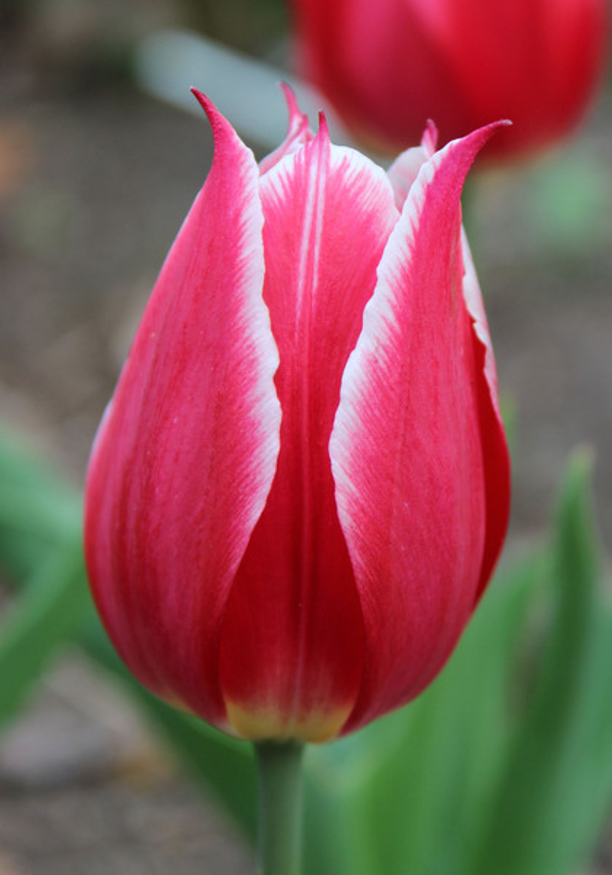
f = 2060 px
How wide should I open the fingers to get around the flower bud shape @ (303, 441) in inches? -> Measured across, the flower bud shape @ (303, 441) comes to 1.6 inches.
